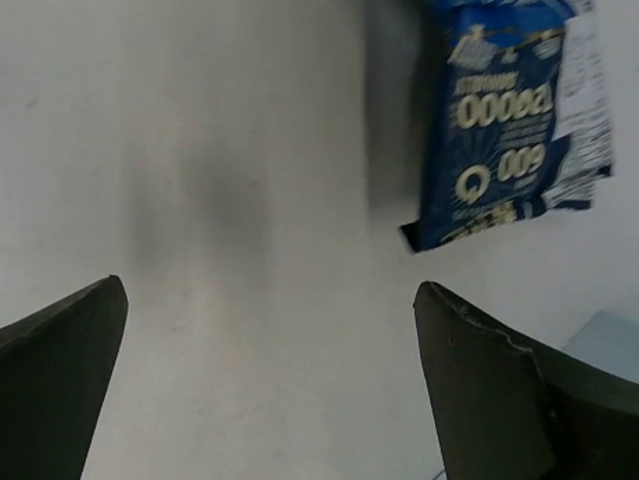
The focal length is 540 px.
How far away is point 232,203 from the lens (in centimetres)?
25.1

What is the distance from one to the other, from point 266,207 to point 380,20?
105mm

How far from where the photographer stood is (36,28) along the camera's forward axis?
210 millimetres

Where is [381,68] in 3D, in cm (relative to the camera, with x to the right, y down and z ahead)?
(3.0, -8.3, 26.5)

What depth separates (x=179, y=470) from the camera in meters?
0.265

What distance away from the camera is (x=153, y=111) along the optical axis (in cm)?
23.2

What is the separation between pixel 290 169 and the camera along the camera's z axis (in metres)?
0.258

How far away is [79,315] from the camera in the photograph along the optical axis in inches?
4.63

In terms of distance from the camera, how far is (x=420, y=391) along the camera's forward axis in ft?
1.007

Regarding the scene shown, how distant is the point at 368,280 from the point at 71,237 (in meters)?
0.144

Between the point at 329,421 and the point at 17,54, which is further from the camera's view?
the point at 329,421

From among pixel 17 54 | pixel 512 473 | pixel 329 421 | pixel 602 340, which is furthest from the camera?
pixel 602 340

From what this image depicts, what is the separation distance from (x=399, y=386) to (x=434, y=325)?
179 millimetres

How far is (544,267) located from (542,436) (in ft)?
0.862

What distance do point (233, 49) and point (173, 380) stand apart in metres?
0.156

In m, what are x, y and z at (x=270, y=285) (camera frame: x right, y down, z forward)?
(-0.024, 0.022, 0.265)

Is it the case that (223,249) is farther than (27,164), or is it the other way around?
(223,249)

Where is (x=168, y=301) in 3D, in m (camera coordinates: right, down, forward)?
(-0.070, 0.029, 0.249)

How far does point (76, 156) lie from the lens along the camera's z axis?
0.224 metres

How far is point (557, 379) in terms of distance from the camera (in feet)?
0.275

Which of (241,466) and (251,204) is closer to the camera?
(251,204)

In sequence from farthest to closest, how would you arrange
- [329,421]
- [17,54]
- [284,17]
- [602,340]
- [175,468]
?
[602,340] → [329,421] → [175,468] → [284,17] → [17,54]

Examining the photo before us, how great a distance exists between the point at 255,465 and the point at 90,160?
0.564 feet
